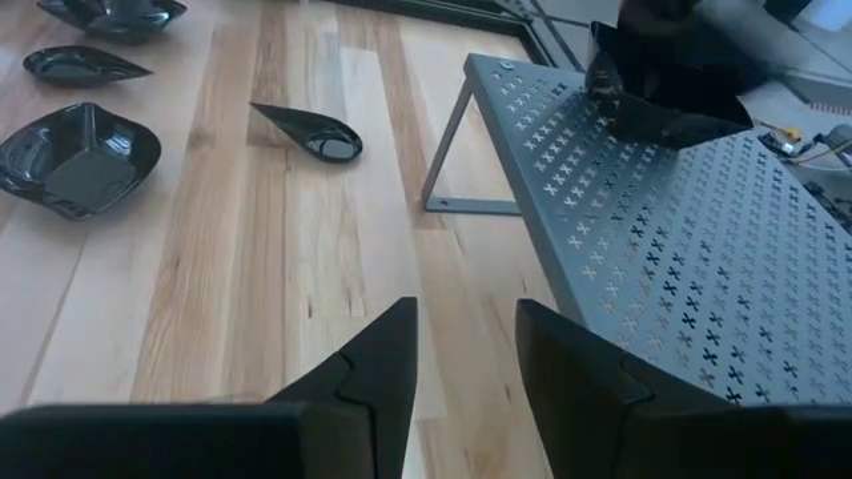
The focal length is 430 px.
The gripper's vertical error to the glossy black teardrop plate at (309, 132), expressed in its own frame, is 0.5 inches up.
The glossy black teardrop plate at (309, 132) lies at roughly 14.8 inches from the camera.
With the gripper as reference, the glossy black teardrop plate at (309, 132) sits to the left.
